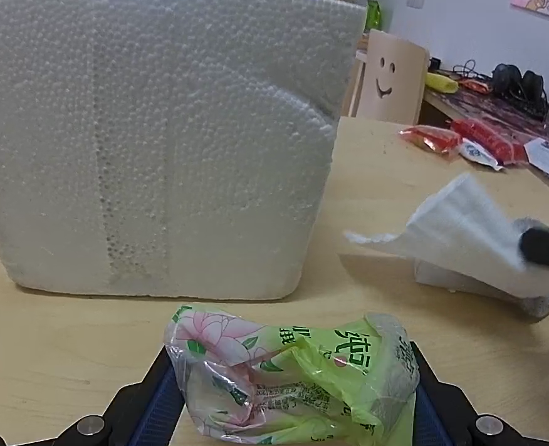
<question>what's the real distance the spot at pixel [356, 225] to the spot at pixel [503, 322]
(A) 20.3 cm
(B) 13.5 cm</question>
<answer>B</answer>
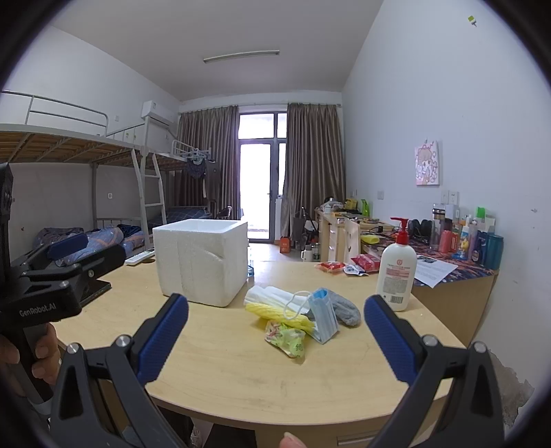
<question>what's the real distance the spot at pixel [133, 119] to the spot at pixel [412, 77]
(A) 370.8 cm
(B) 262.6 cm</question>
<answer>A</answer>
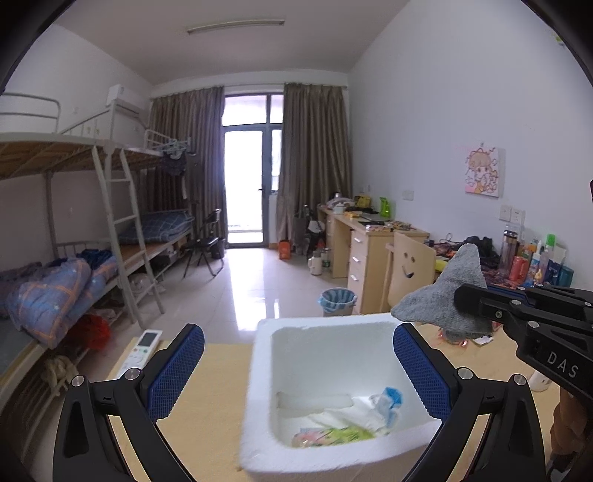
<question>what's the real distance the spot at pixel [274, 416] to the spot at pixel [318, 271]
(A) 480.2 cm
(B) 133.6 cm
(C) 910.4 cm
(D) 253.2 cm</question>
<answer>D</answer>
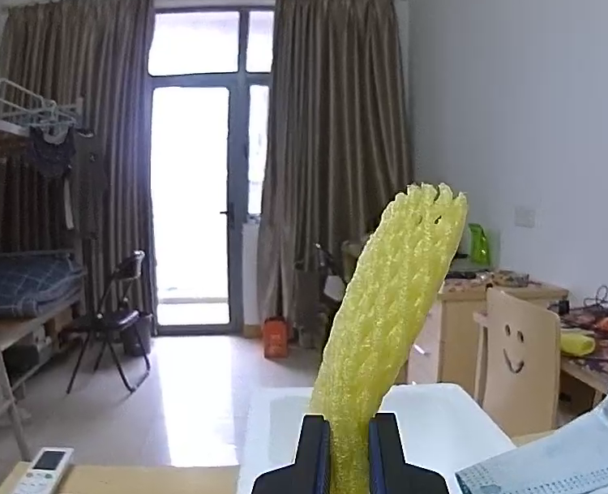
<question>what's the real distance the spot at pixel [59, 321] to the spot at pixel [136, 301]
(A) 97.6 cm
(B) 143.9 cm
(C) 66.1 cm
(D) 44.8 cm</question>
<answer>C</answer>
